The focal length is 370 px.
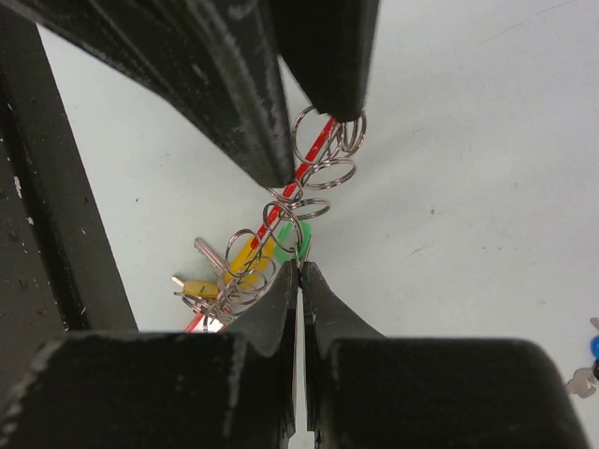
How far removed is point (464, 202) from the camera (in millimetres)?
317

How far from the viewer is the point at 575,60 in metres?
0.349

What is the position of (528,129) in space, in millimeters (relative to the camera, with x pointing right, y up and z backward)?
(207, 90, -334)

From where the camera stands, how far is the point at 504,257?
0.321m

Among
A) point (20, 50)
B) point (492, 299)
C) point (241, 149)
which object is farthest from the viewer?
point (492, 299)

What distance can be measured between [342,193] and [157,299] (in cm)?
16.2

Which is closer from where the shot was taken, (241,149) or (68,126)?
(241,149)

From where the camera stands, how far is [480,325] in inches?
12.29

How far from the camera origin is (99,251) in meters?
0.265

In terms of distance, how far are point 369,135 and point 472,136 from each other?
0.097 m

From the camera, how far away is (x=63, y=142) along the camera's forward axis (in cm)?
26.4

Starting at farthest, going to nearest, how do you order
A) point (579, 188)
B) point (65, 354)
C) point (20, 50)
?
point (579, 188) > point (20, 50) > point (65, 354)

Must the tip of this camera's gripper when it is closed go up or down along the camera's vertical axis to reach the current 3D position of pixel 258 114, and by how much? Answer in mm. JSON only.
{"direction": "up", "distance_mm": 36}

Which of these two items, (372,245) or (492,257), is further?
(492,257)

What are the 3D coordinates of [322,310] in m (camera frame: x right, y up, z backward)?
(0.005, -0.021, -0.093)

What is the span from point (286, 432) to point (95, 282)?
23.8cm

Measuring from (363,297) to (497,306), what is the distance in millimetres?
123

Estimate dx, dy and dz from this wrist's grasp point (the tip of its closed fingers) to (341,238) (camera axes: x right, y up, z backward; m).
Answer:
(0.031, 0.007, -0.144)

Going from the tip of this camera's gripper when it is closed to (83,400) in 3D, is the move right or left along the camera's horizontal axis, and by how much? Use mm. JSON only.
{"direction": "left", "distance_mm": 18}

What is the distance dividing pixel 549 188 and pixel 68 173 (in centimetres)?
40.5

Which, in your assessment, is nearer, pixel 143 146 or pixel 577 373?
pixel 143 146

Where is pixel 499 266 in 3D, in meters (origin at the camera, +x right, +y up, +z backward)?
(0.172, -0.034, -0.319)

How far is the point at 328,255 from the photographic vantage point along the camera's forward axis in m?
0.291

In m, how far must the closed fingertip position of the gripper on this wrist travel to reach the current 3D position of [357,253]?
0.153

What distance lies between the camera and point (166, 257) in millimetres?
267

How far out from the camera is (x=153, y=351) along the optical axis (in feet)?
0.110

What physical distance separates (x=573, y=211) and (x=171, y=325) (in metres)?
0.365
